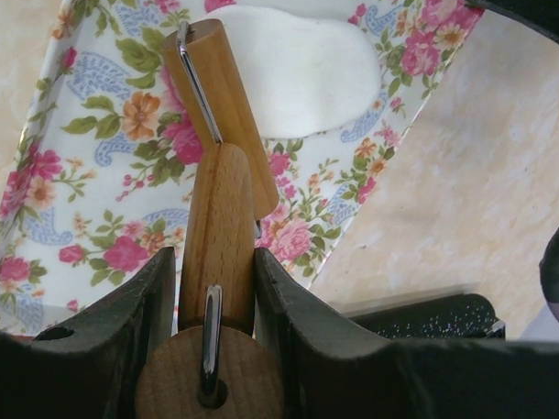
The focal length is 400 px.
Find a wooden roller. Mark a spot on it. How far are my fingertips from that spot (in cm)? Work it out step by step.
Where the fingertips would meet: pixel (213, 256), depth: about 14.9 cm
Wooden roller: pixel (219, 236), depth: about 13.2 cm
Forward = object depth - fingertip depth = 13.2 - 14.9 = -1.7 cm
Right of the fingertips: about 0.3 cm
Down from the fingertips: about -0.9 cm
Total distance = sqrt(forward^2 + right^2 + down^2) = sqrt((-1.7)^2 + 0.3^2 + (-0.9)^2) = 1.9 cm
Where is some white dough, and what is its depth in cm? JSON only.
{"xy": [308, 66], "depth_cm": 22.1}
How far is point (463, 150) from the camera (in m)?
0.31
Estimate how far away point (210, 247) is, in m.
0.13
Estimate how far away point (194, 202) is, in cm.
15.0
